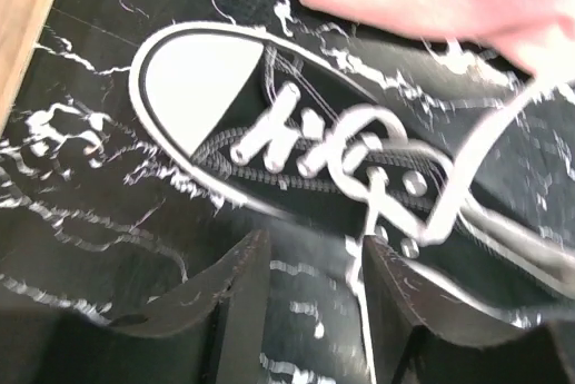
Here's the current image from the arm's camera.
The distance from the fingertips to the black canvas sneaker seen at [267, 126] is 8.0 cm.
